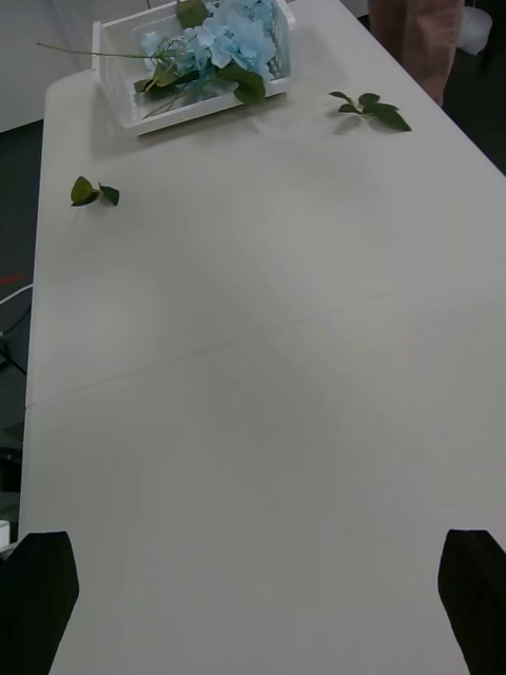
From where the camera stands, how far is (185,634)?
379mm

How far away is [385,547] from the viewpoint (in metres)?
0.386

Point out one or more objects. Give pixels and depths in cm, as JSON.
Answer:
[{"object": "blue flowers", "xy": [227, 38], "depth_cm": 67.4}]

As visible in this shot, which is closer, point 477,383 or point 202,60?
point 477,383

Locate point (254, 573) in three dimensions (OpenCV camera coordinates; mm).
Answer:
(7, 225, 395)

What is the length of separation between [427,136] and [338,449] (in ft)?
1.759

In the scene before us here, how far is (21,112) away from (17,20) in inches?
18.57

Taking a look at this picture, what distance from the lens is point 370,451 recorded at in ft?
1.420

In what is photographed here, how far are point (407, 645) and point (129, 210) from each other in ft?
2.254

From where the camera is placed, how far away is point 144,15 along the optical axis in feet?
2.785

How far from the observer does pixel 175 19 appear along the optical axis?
2.819 ft

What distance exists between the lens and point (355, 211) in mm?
609

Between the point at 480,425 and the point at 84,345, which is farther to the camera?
the point at 84,345

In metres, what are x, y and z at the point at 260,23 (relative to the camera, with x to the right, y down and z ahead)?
(0.022, -0.536, 0.696)

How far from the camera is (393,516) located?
0.398 metres

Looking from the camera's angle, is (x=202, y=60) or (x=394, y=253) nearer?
(x=394, y=253)

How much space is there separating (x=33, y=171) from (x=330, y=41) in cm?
195.1

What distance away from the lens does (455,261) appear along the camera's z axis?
534 mm
